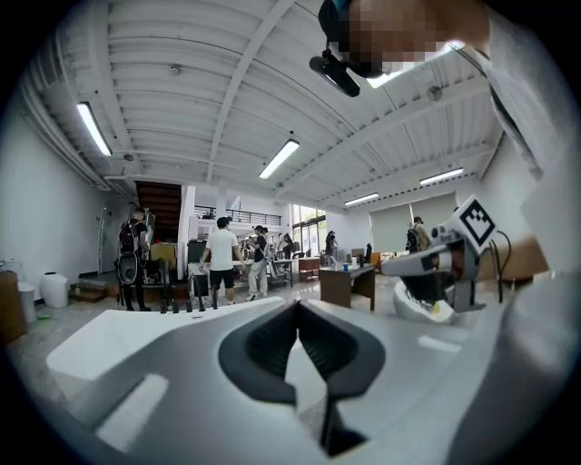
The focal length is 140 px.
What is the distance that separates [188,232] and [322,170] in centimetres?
405.5

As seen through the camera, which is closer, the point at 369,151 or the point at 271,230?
the point at 369,151

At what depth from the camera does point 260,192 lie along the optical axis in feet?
11.958

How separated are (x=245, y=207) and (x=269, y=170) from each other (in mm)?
3141

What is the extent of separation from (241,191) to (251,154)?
1190 millimetres

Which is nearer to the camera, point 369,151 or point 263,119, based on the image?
point 263,119

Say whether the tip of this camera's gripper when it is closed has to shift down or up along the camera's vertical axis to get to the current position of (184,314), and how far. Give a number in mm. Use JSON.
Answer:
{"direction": "down", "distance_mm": 536}

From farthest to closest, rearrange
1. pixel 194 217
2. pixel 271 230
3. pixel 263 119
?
1. pixel 271 230
2. pixel 194 217
3. pixel 263 119

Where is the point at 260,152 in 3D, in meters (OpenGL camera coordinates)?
(-0.633, 1.490, -2.322)

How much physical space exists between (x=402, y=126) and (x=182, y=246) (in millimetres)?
4881

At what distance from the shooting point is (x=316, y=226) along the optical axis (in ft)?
16.513

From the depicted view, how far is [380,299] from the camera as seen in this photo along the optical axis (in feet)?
7.025

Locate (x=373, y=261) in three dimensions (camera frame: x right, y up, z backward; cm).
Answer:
(281.1, -105.7, -446.2)

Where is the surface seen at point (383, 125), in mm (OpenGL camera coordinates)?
(1266, 1514, -1465)

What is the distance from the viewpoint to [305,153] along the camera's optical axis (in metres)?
2.420

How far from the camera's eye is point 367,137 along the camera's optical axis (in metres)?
1.699

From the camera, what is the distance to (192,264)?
2.157 meters

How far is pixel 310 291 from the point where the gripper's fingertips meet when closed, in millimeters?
3328

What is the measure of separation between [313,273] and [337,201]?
2.589 meters

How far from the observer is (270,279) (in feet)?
11.295

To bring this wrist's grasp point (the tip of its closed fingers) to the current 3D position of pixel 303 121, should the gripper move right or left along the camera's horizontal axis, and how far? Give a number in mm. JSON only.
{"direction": "right", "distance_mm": 121}

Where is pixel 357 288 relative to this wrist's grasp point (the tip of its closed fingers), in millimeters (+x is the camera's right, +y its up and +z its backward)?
(996, -863, -1900)

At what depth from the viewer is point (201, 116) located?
1350mm

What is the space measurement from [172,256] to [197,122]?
99.45 inches

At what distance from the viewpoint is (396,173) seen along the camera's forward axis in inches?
112.02

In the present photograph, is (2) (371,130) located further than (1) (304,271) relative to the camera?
No

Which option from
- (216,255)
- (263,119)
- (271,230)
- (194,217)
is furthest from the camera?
(271,230)
